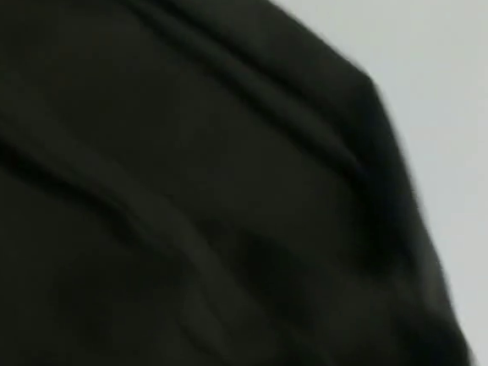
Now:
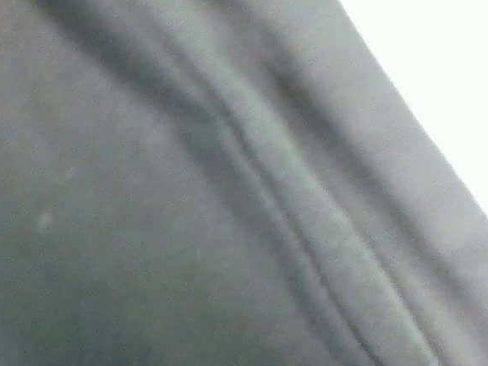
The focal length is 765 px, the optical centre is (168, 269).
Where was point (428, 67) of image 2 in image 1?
out of view
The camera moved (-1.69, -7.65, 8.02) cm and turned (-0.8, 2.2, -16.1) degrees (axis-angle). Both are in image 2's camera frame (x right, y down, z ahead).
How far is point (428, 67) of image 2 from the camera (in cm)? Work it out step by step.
Match in image 1: out of view, so can't triangulate
Depth by eye: about 21.1 cm
